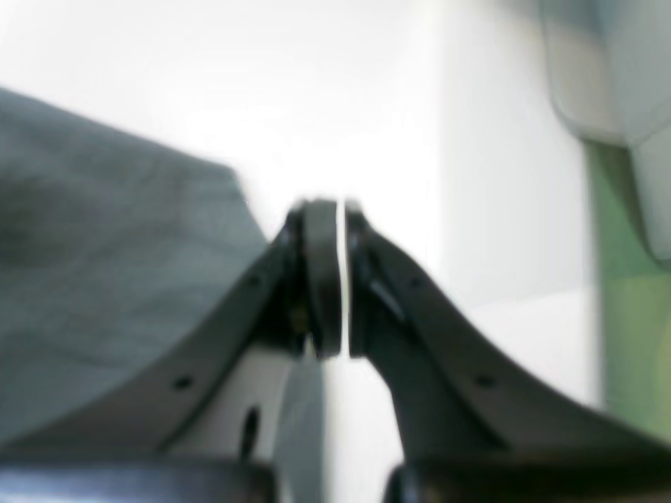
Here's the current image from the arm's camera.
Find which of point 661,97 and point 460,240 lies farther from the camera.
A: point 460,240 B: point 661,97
B

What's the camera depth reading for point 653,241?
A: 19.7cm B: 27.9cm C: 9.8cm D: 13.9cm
B

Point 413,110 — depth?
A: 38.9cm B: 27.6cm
B

